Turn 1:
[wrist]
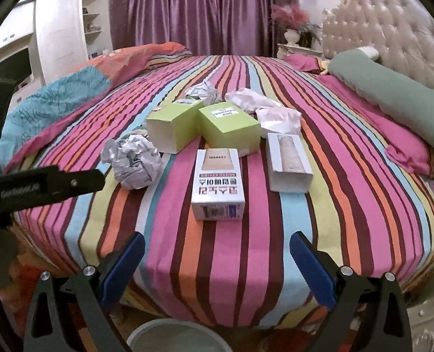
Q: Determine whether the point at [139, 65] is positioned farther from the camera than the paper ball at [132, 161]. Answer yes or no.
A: Yes
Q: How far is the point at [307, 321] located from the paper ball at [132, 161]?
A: About 36.0 cm
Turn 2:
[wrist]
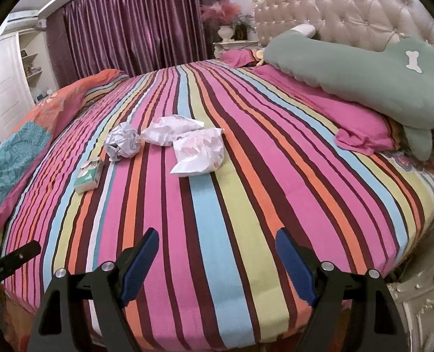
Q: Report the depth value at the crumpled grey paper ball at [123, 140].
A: About 29.5 cm
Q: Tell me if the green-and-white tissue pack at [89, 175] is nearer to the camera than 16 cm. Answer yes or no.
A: No
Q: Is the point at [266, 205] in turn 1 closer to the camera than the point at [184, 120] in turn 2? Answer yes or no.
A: Yes
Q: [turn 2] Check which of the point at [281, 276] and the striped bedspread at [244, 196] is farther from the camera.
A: The striped bedspread at [244, 196]
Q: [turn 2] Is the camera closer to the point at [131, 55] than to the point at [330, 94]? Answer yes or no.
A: No
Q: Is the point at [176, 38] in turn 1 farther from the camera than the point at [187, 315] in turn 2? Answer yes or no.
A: Yes
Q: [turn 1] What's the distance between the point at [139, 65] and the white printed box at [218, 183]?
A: About 91.6 cm
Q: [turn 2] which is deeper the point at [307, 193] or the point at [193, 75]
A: The point at [193, 75]
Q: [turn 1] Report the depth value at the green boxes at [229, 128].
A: About 21.5 cm
